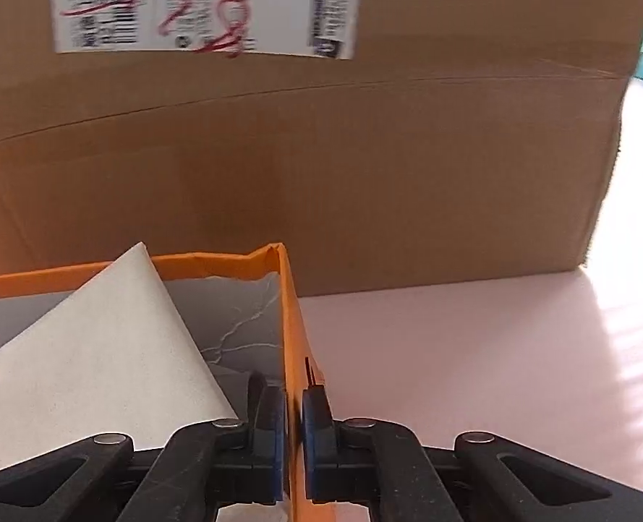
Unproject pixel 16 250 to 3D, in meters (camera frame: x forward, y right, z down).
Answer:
(0.282, -0.178, -0.007)

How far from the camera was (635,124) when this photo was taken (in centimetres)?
47.1

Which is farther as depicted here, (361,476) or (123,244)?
(123,244)

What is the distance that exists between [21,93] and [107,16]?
5.9cm

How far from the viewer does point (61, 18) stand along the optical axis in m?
0.198

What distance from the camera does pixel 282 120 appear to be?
24.0 cm

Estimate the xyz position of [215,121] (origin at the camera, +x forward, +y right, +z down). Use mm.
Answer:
(238, -48, -64)

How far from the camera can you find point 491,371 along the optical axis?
28.4 centimetres

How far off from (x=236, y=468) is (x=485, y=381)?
0.219m

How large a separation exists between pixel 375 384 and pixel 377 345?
1.04 inches

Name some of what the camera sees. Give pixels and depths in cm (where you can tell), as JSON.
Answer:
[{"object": "big brown carton", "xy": [245, 76], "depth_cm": 22.5}, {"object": "white paper", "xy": [86, 372]}]

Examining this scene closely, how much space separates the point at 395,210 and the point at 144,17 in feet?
0.516

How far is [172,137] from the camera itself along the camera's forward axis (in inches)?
9.54

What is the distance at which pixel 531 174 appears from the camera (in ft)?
0.886

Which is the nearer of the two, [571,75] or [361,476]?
[361,476]

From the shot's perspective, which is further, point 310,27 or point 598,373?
point 598,373

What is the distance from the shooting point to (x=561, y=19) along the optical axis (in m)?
0.210

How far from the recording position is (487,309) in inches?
12.47
